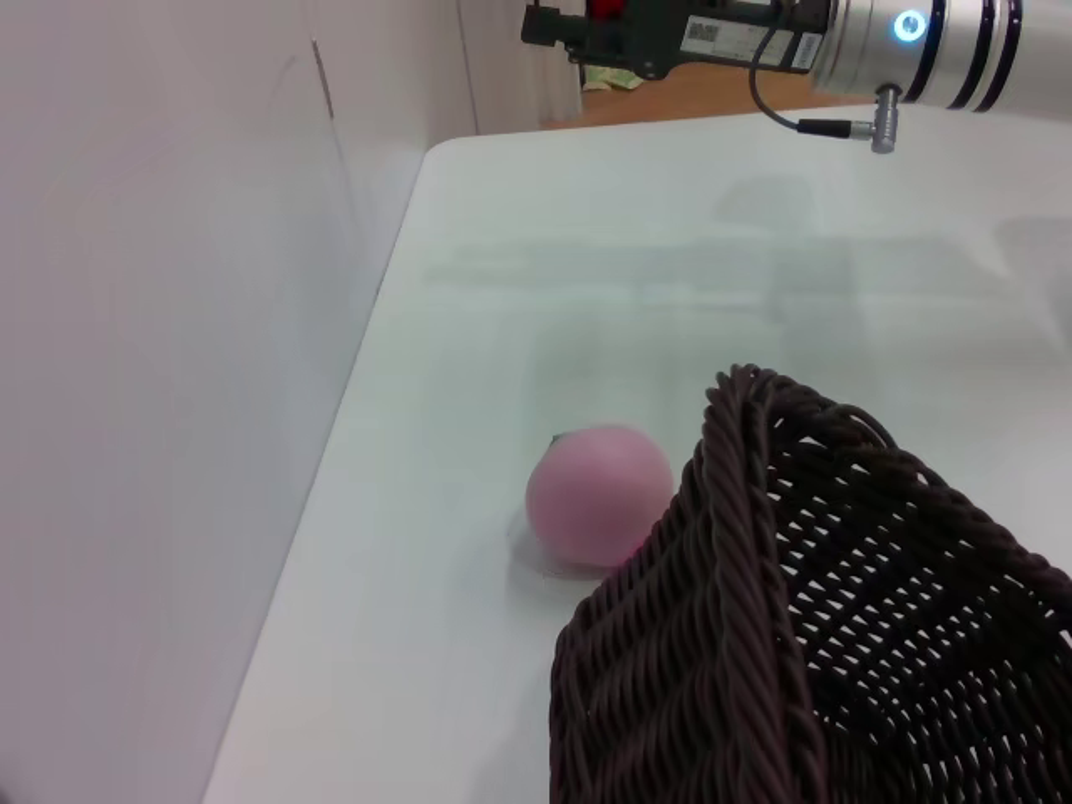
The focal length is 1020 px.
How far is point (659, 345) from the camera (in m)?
0.57
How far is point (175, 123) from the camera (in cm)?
38.9
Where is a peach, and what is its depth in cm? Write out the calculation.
Location: (598, 493)
Endpoints: (555, 555), (639, 432)
Size in pixels = √((639 - 555)² + (555 - 432)²) = 149 px
Real size ≈ 6.6 cm
Distance from the camera = focal length · real size / size in pixels = 1020 · 6.6 / 149 = 45.2 cm
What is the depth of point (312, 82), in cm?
53.4
